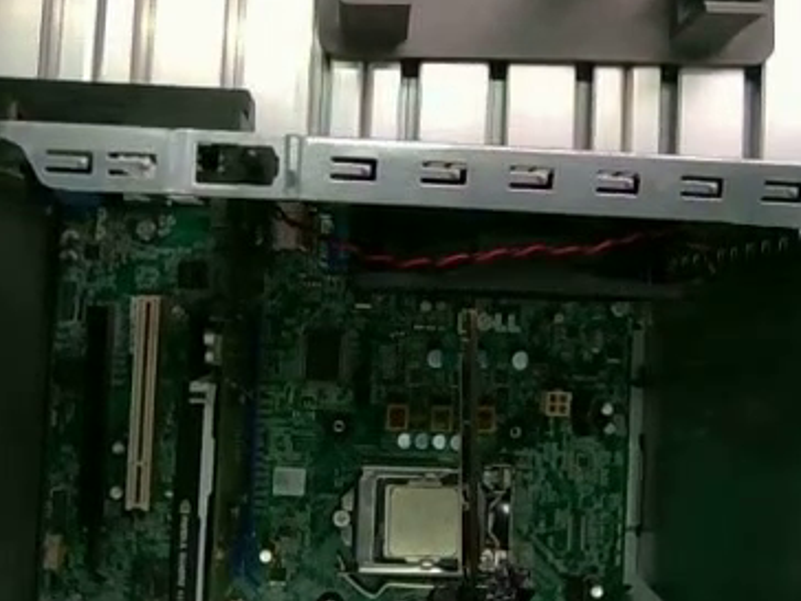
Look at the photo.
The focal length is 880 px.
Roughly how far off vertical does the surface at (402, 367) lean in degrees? 88
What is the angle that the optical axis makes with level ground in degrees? 87
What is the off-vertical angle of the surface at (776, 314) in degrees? 0
